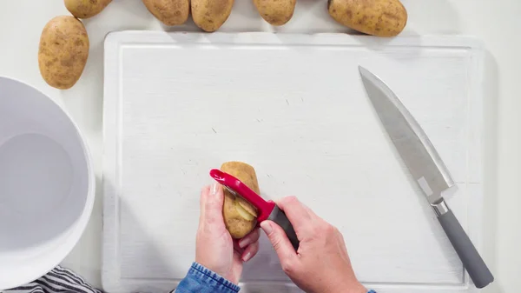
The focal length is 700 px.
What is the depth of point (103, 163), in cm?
91.4
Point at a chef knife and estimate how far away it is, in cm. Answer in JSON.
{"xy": [425, 169], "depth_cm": 90.1}
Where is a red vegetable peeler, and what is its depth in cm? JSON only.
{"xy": [258, 203], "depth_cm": 83.1}
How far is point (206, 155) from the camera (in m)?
0.92
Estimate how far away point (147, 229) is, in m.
0.92
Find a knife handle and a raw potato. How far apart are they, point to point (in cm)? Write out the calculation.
Knife handle: at (463, 246), depth ≈ 89.2 cm
Raw potato: at (239, 205), depth ≈ 83.4 cm
Difference in the image plane ≈ 28.9 cm
Depth difference = 89.2 - 83.4 = 5.8 cm
Distance = √(difference in the image plane² + depth difference²) = √(28.9² + 5.8²) = 29.5 cm
